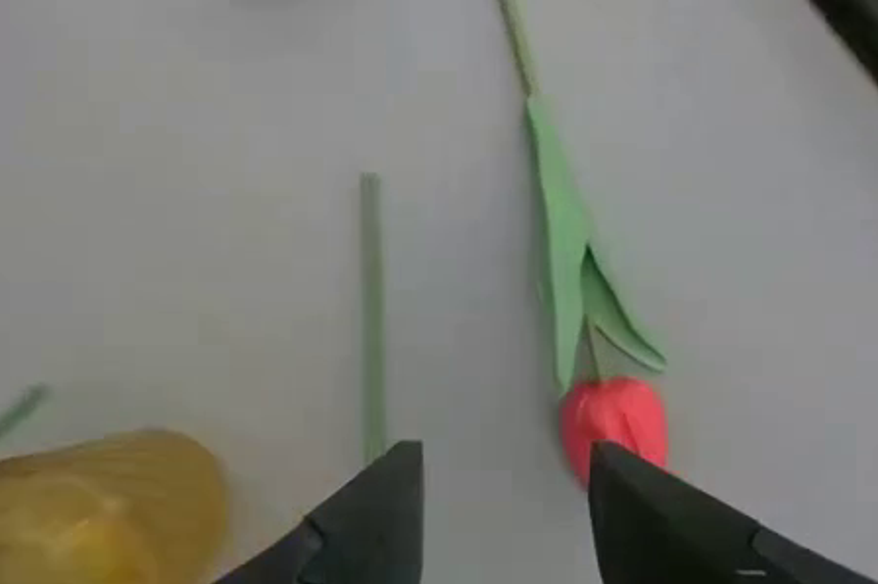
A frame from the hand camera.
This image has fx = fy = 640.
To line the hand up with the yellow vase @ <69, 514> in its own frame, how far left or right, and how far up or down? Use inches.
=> It's 4.3 inches left and 1.6 inches down.
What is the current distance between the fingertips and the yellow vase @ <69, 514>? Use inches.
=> 4.9 inches in a straight line.
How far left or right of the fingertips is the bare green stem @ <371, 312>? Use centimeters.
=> Just about 4.0 centimeters left.
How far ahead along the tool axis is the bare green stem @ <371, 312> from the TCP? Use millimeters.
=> Around 128 millimeters to go.
